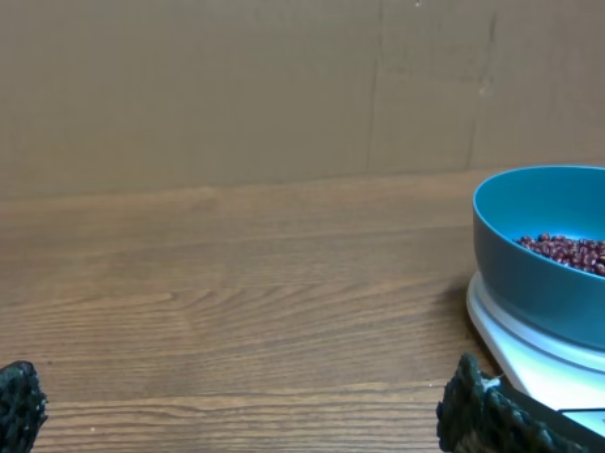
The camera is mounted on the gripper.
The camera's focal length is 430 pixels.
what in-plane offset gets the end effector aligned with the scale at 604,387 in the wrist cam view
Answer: right by 8.6 inches, then down by 5.0 inches
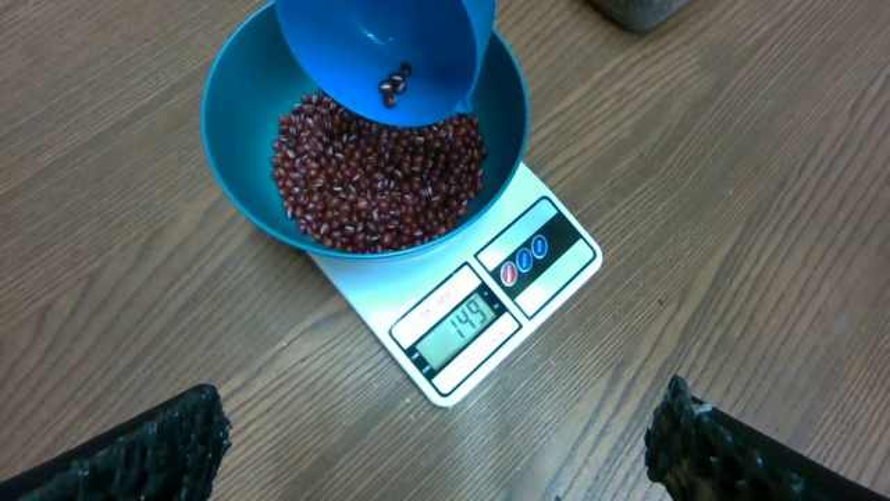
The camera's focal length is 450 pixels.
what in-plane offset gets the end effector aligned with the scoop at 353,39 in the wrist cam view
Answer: left by 1.7 inches, then up by 2.7 inches
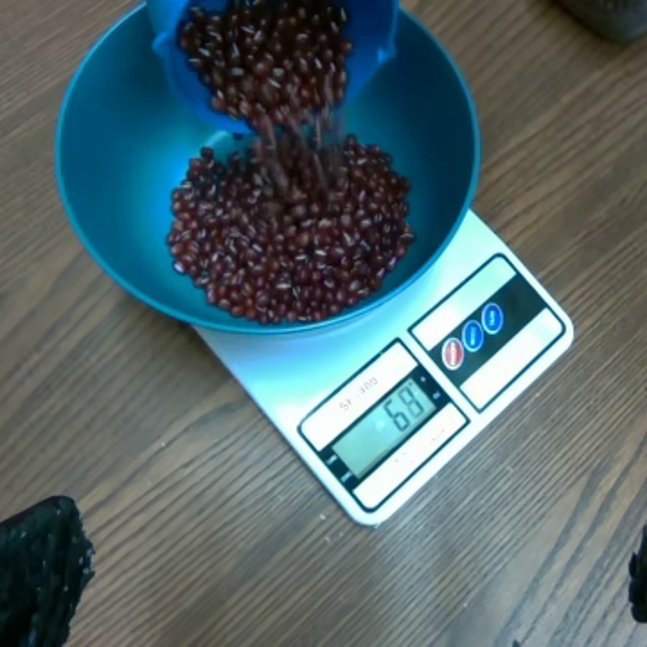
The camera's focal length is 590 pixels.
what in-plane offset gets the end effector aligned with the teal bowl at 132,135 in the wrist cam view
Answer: left by 4.4 inches, then up by 1.3 inches
